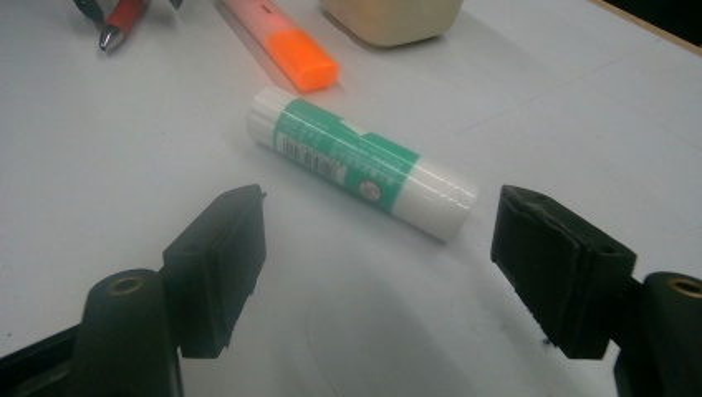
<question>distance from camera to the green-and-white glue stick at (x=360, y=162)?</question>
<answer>about 13.6 cm</answer>
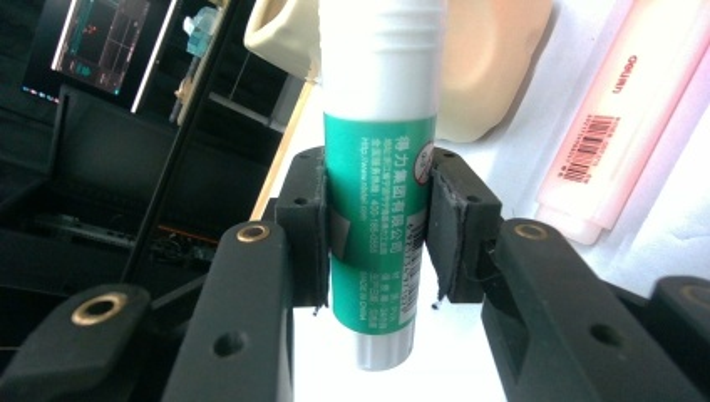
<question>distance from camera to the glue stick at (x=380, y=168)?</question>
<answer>about 7.7 cm</answer>
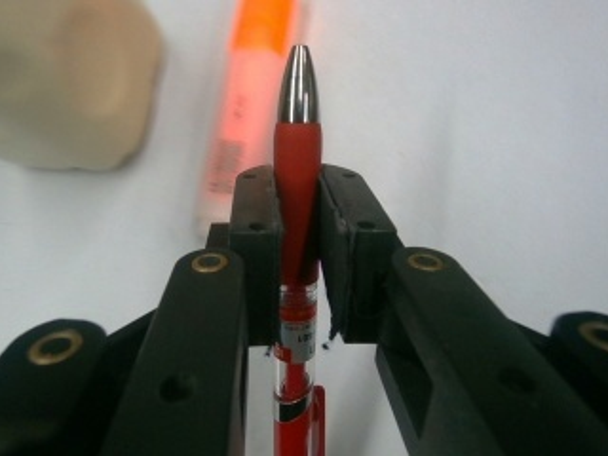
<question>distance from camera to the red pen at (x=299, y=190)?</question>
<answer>about 9.9 cm</answer>
